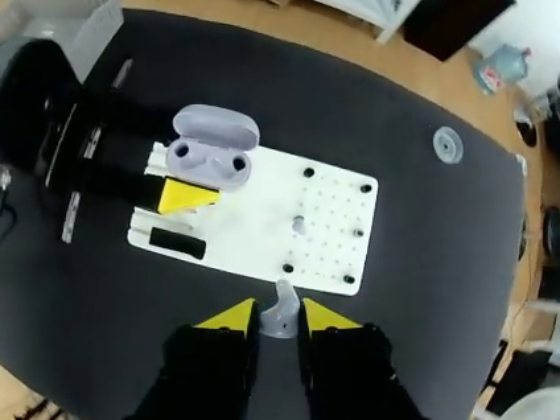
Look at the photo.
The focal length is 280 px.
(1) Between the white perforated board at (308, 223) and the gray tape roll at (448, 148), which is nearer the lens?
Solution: the white perforated board
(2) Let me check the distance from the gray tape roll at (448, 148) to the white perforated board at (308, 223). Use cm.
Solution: ~28.0 centimeters
